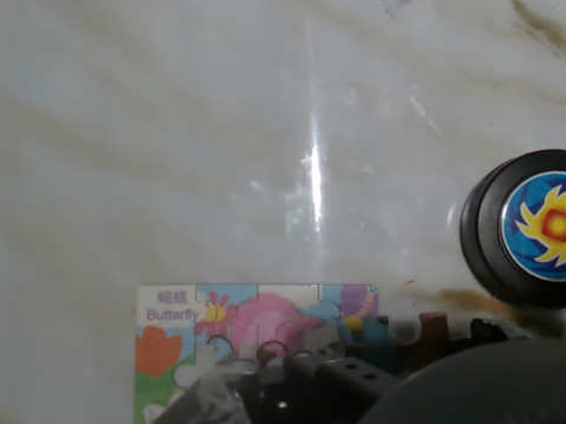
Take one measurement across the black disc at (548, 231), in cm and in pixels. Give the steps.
True span ≈ 7.1 cm
Endpoints: (548, 150), (548, 306)
Span in pixels = 306 − 150 = 156 px
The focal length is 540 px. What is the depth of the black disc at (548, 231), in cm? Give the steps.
Distance = focal length × true span ÷ span in pixels = 540 × 7.1 ÷ 156 = 24.6 cm
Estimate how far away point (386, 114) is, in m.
0.279
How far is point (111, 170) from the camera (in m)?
0.279
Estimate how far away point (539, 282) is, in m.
0.242
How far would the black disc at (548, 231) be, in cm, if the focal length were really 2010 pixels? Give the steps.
Distance = focal length × true span ÷ span in pixels = 2010 × 7.1 ÷ 156 = 91.5 cm
